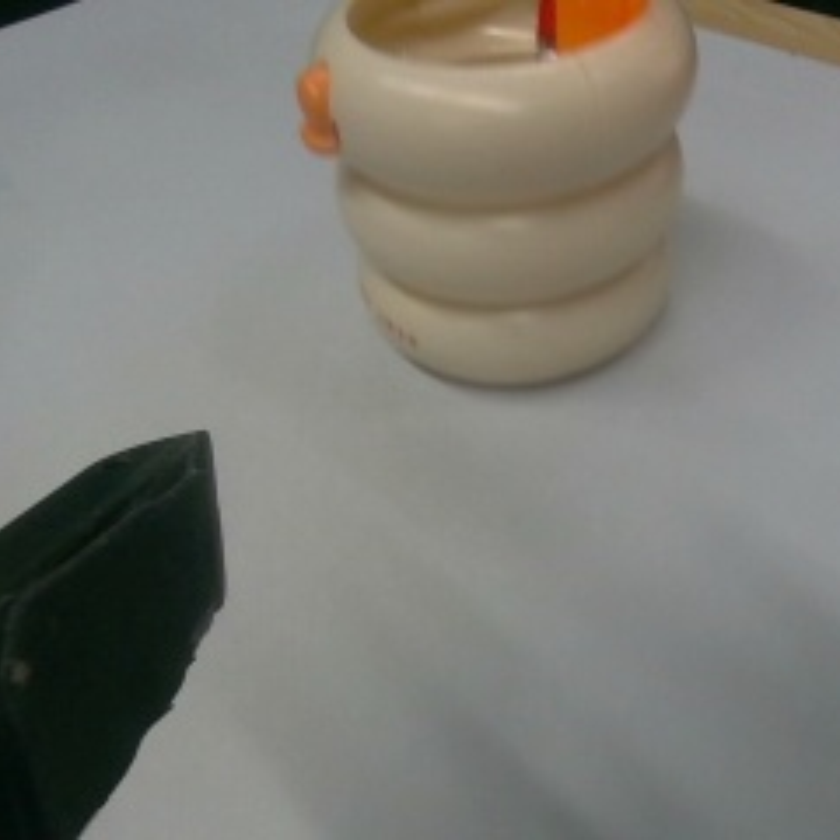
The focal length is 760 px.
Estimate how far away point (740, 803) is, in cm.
15.7
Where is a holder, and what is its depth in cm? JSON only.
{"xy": [512, 194], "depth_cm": 18.1}
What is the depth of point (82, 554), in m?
0.063
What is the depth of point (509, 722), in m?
0.171
